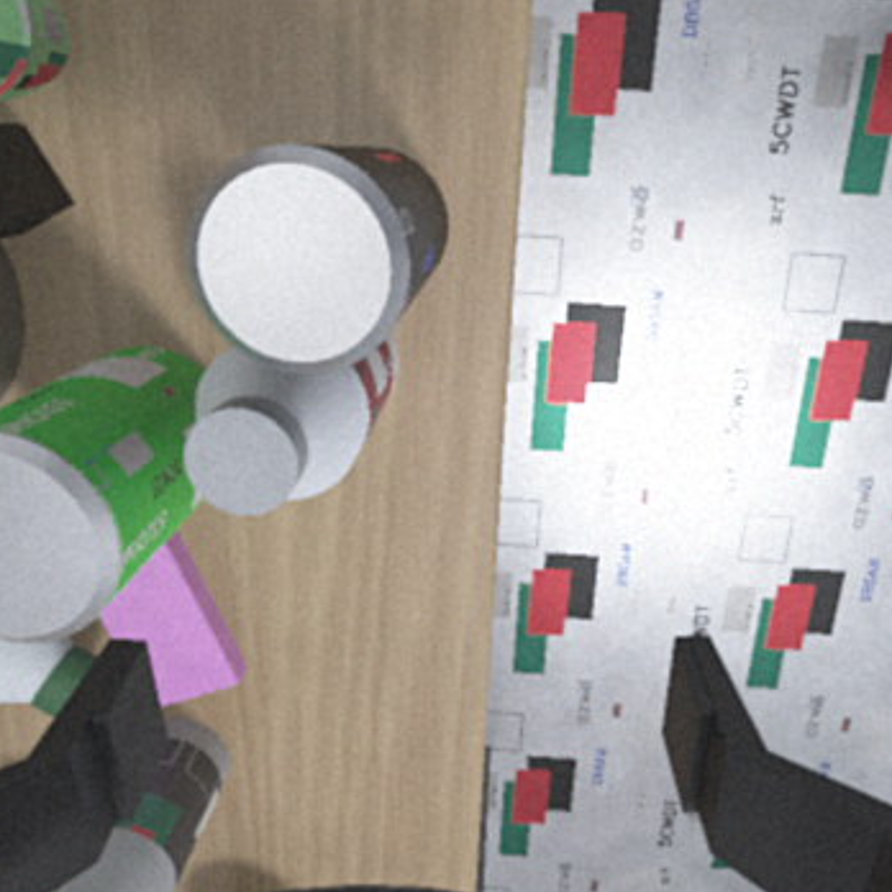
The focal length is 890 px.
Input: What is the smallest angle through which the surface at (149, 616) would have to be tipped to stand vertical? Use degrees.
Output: 90
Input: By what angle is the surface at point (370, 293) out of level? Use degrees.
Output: 0
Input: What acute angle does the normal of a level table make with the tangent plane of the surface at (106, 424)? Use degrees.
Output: 0
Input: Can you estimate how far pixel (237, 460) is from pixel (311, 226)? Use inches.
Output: 2.6
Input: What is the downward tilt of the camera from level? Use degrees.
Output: 71
